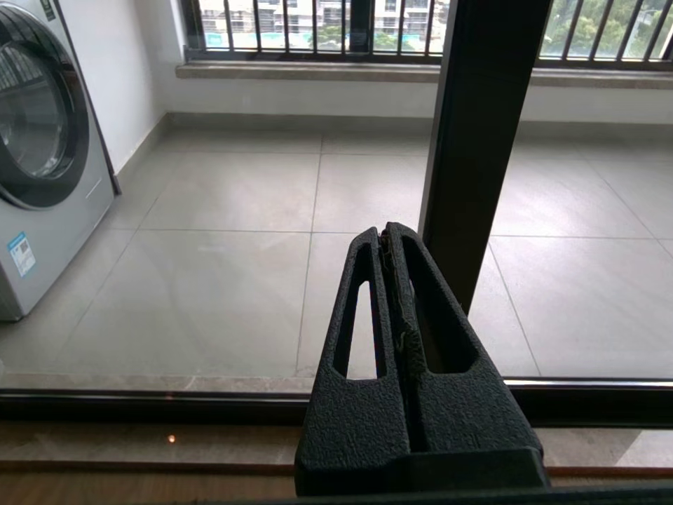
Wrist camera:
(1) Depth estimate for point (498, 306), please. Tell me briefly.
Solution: 122.4 cm or so.
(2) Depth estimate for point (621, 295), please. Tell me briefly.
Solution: 125.0 cm or so.
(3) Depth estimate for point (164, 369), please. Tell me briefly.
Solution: 106.6 cm or so.
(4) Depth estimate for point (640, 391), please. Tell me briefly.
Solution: 88.4 cm or so.
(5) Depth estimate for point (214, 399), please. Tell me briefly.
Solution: 92.3 cm or so.
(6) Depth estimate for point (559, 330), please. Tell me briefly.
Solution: 116.1 cm or so.
